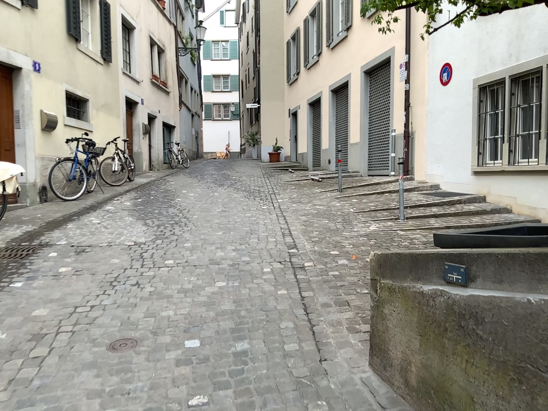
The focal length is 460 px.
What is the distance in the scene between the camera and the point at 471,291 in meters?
1.67

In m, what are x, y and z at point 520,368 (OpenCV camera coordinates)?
(0.86, 0.56, 1.56)

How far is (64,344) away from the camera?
2738 mm

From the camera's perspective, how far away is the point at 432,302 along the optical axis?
1.95m

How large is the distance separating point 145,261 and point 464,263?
3224 mm

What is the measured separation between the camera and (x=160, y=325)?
297 cm

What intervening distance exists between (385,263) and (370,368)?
0.57 meters

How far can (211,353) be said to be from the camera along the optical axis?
2.60 metres

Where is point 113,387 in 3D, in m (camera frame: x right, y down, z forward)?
(-0.78, 0.91, 2.29)

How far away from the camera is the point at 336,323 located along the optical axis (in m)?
2.94

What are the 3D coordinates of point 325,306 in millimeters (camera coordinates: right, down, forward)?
(394, 708, 3215)

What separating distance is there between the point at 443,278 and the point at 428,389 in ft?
1.70

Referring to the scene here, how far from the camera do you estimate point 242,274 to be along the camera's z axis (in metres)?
3.95

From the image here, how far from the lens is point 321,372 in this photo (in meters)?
2.37

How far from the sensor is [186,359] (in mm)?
2535

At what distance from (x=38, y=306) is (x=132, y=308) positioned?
71cm

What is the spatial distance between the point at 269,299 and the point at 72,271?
1.89 metres
